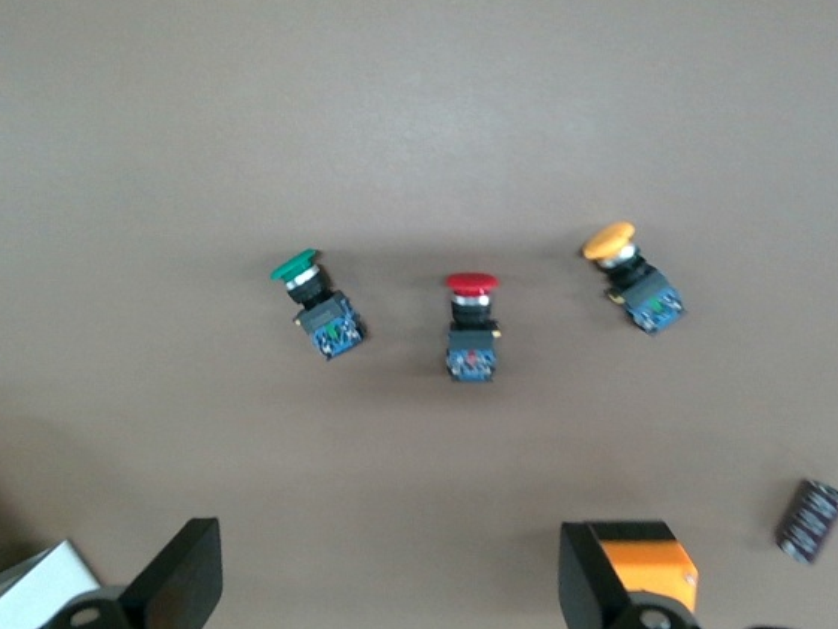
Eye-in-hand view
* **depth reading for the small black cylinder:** 18.2 inches
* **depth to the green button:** 16.9 inches
